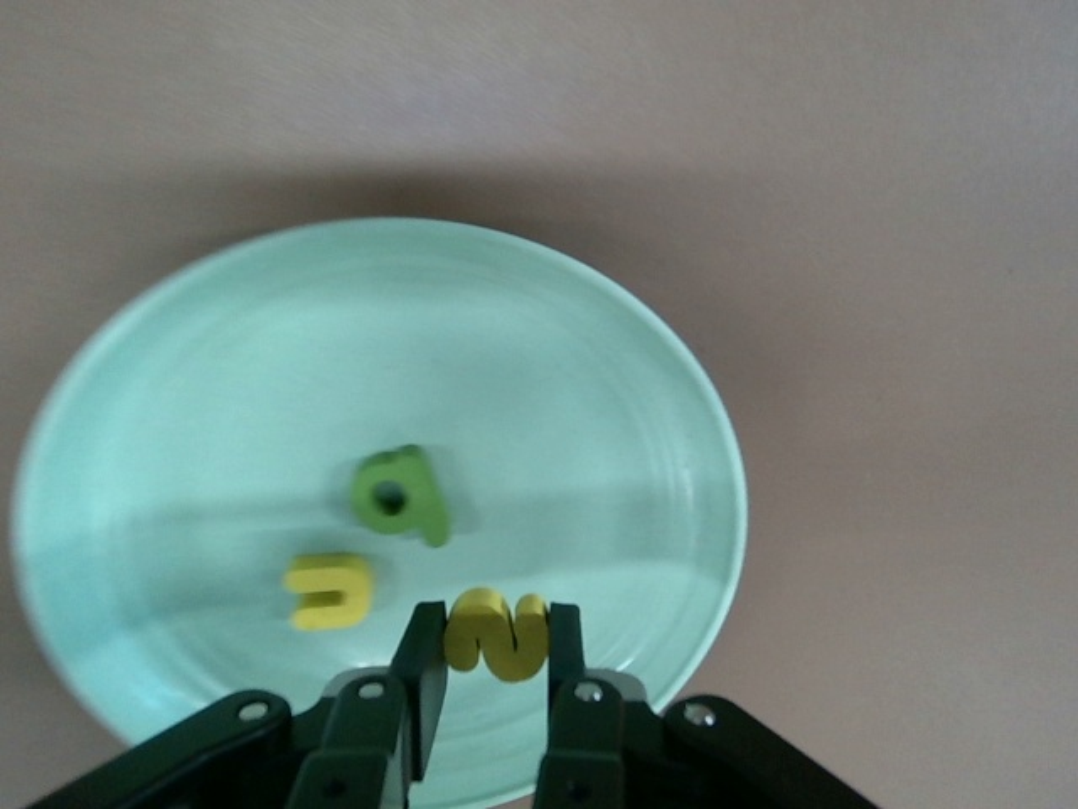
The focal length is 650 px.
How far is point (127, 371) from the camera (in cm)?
16.1
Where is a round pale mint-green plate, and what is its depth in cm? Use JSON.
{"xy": [199, 439], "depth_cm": 18.1}
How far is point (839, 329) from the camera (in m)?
0.205
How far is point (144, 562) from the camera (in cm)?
18.6
